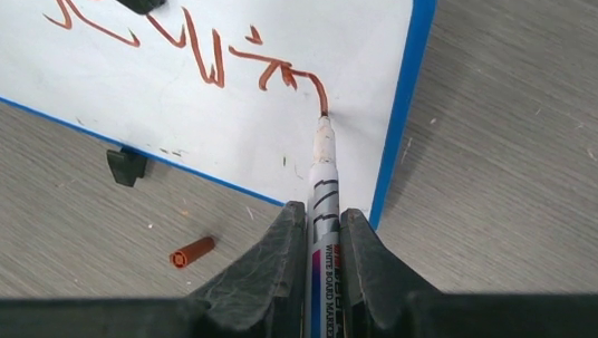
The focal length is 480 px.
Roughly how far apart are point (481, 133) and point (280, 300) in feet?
0.806

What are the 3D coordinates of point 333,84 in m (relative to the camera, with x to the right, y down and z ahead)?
(0.013, -0.031, 0.173)

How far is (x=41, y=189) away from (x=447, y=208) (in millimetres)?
299

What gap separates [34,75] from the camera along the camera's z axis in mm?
282

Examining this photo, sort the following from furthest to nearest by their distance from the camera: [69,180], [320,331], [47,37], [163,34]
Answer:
1. [69,180]
2. [47,37]
3. [163,34]
4. [320,331]

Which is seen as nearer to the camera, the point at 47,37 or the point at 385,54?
the point at 385,54

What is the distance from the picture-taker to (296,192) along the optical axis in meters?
0.279

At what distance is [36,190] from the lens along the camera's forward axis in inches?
14.94

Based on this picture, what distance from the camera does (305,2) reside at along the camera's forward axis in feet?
0.467

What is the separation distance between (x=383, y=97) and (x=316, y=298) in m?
0.079

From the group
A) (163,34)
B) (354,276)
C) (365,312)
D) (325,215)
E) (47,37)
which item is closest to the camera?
(365,312)

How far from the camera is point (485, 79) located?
28.8 centimetres

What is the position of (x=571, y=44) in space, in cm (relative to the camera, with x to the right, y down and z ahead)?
(16.2, -7.4, 27.3)

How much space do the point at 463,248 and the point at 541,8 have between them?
6.06 inches

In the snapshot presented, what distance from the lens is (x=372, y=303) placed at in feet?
0.242

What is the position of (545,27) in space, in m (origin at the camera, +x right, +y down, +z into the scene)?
(0.147, -0.085, 0.276)

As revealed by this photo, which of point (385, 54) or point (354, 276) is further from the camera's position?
point (385, 54)

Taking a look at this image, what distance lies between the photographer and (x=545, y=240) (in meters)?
0.287

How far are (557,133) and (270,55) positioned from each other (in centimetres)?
19.8

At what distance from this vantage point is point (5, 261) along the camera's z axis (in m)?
0.393

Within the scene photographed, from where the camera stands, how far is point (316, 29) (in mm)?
151

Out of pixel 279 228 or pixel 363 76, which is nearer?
pixel 279 228

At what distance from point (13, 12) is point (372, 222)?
0.674 ft
